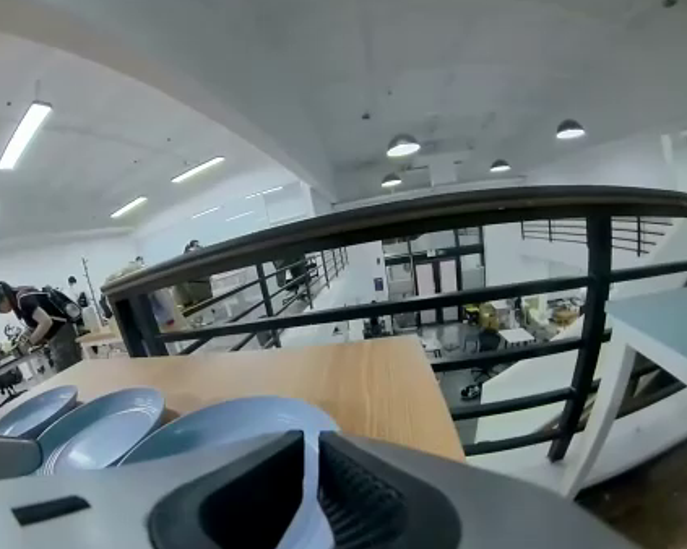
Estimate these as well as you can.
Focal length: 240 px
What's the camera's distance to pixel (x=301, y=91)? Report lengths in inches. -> The camera is 126.4 in from pixel (x=301, y=91).
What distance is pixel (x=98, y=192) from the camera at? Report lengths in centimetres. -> Approximately 384.6 cm.
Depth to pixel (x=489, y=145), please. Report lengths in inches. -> 204.4 in or so.
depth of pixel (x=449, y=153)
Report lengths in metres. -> It's 5.510 m away.
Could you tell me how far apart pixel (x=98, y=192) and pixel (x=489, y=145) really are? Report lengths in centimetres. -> My estimate is 887.3 cm.
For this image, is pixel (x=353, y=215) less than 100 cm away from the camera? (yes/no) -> Yes.
